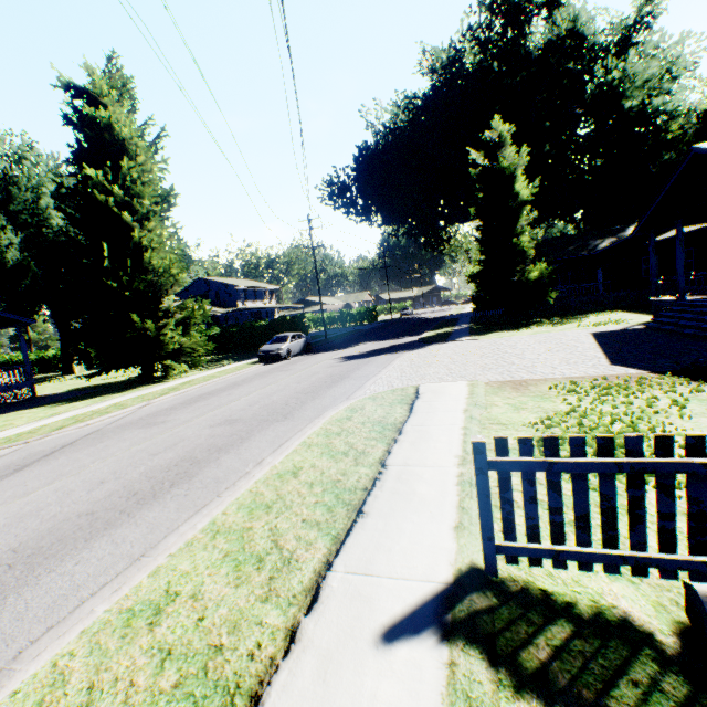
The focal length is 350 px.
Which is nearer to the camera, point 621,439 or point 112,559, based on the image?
point 112,559

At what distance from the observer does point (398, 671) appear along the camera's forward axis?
2416mm

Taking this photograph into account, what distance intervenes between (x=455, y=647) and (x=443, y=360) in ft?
40.4

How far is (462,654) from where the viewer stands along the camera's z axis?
8.07 ft

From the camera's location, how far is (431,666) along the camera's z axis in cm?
242

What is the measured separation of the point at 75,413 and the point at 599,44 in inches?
2586

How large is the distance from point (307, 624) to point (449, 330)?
2470 centimetres

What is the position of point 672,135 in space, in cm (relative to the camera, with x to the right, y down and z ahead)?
(3649, -2498, 4047)

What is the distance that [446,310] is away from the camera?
67.6 metres

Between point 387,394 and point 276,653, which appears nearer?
point 276,653

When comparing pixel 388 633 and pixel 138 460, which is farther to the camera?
pixel 138 460

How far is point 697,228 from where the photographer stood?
19891 mm

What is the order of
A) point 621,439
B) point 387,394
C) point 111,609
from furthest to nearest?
point 387,394, point 621,439, point 111,609

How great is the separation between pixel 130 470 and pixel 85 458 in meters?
2.03

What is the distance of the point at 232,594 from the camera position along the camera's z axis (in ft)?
10.8

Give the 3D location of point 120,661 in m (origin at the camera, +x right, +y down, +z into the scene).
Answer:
(-1.83, 2.42, 2.78)

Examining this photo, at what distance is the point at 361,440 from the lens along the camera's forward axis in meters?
6.75

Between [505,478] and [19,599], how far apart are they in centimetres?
523

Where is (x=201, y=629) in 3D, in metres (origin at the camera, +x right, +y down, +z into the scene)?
(-1.28, 2.32, 2.97)

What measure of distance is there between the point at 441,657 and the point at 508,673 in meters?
0.46

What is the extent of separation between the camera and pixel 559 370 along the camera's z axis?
1035 centimetres

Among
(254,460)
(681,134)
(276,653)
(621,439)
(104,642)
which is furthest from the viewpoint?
(681,134)

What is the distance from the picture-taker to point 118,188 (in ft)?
63.3
